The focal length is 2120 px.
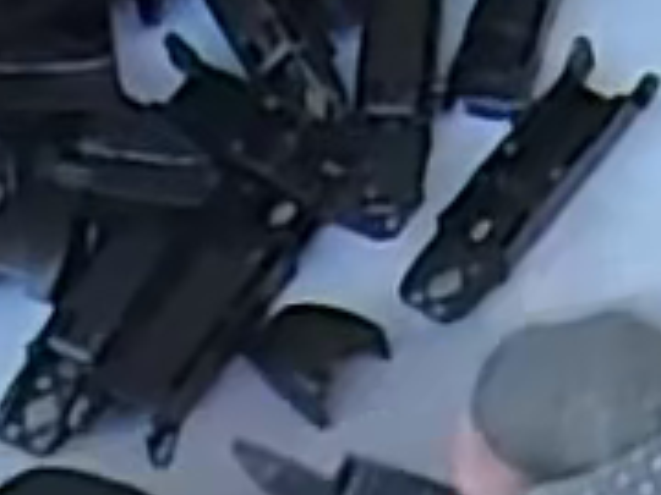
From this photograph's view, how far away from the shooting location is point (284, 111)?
0.398 m

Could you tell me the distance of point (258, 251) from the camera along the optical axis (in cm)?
38.8

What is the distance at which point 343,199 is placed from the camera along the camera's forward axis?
1.271 ft

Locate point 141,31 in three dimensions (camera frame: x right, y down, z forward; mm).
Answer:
(-37, -42, 421)

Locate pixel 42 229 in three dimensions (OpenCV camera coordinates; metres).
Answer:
(-0.052, -0.003, 0.388)

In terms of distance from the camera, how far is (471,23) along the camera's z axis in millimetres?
412

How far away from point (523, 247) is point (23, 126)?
9.6 centimetres

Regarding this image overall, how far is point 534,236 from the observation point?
15.24 inches

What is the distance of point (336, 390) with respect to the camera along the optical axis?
1.227 ft

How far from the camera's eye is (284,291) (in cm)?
38.7

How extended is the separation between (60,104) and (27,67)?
1.0 centimetres

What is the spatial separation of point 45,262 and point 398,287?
0.207ft

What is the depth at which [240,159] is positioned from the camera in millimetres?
392

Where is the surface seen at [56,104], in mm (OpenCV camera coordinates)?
(-50, -26, 399)

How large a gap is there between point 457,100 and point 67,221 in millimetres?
76

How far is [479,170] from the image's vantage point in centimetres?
39.3
